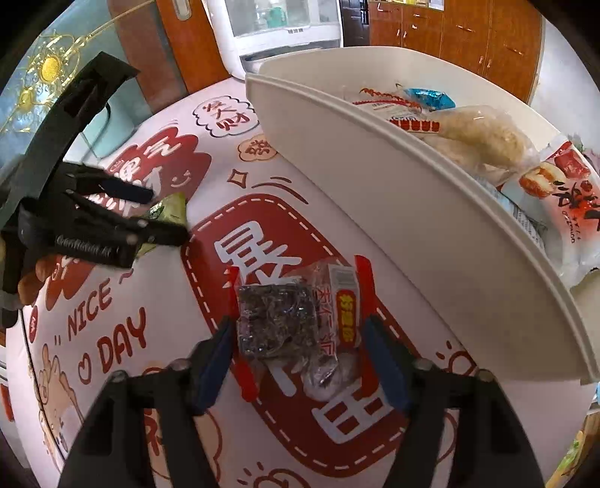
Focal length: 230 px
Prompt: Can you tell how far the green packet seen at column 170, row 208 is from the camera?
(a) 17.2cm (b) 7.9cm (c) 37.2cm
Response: (a) 17.2cm

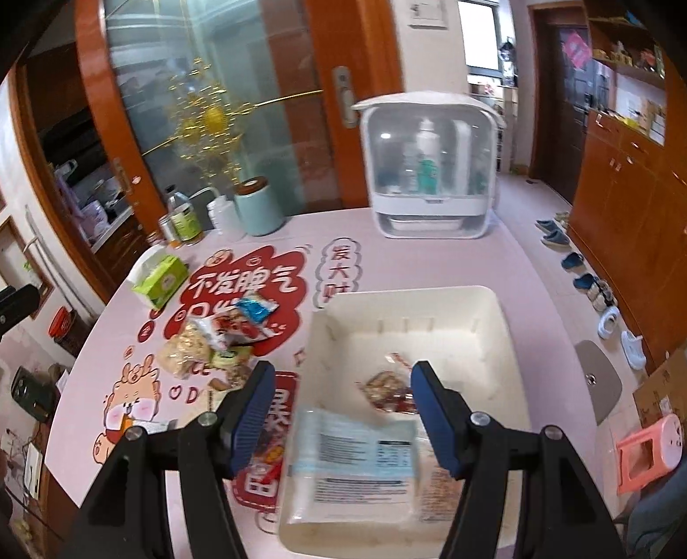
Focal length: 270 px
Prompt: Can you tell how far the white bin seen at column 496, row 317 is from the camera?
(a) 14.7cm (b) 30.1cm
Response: (b) 30.1cm

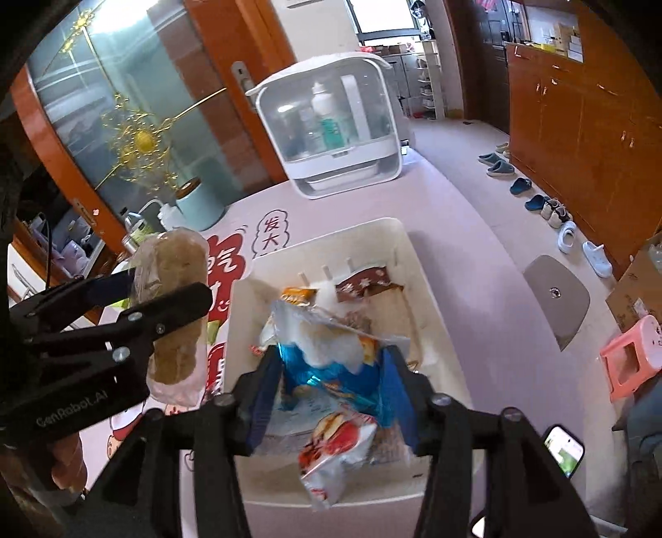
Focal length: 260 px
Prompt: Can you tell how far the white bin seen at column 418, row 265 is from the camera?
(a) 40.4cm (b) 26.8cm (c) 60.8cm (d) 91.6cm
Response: (b) 26.8cm

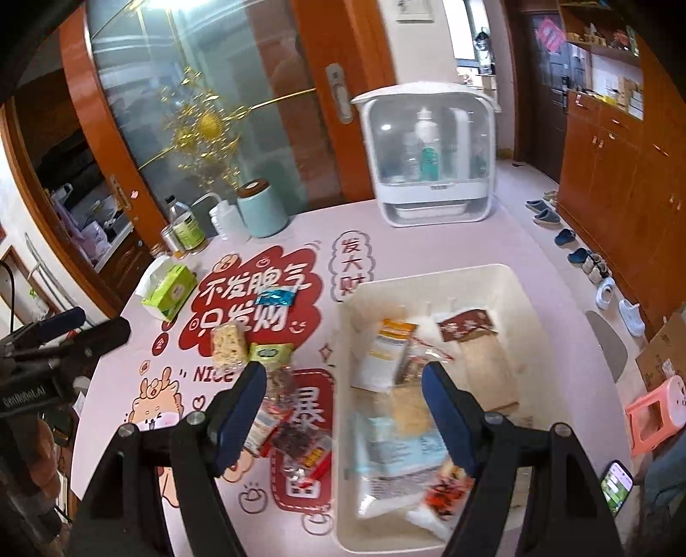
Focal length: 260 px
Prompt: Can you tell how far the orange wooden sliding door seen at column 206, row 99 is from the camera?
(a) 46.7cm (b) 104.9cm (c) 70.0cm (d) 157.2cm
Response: (a) 46.7cm

